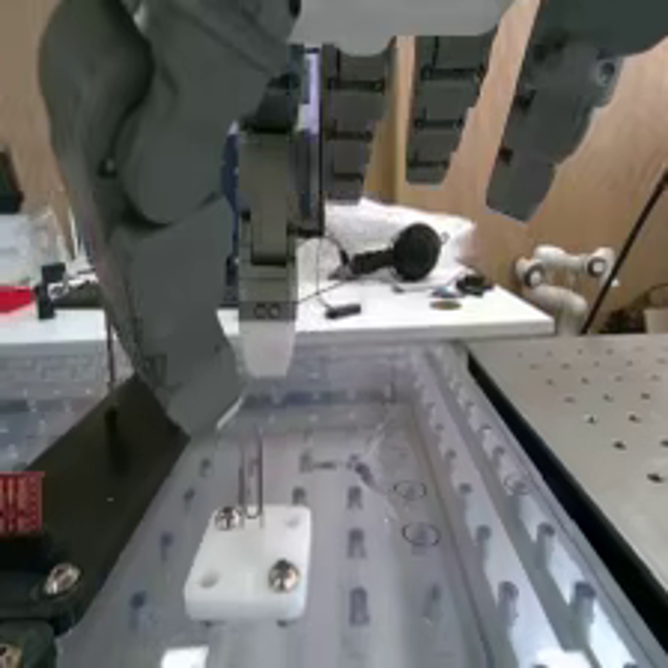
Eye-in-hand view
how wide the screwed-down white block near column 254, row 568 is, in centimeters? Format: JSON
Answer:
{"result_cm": 3.8}
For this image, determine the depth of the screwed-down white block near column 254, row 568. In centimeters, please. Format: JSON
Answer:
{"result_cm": 13.6}
